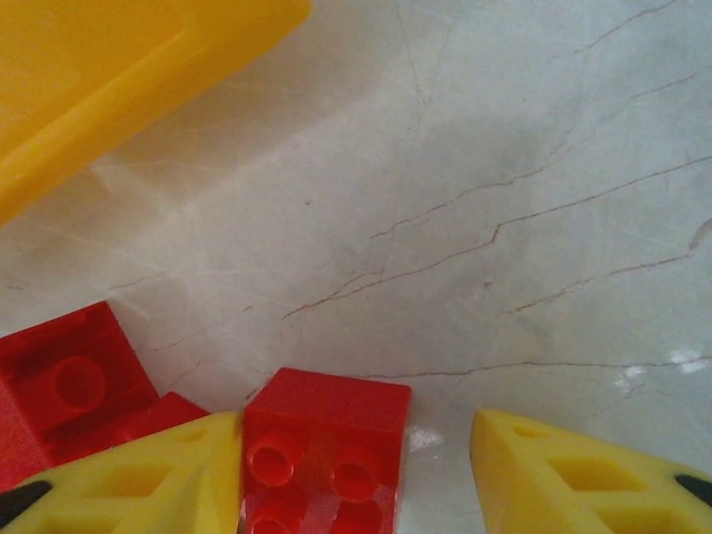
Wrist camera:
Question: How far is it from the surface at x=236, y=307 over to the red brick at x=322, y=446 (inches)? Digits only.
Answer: 1.5

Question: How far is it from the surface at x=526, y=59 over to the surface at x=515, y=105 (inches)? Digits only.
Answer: 0.3

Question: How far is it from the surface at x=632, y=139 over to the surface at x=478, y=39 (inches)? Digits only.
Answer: 1.3

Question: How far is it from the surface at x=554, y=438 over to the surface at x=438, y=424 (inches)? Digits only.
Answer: 1.1

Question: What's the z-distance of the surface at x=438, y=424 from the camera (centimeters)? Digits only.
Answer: 9.8

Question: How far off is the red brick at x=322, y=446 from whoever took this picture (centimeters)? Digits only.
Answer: 8.4

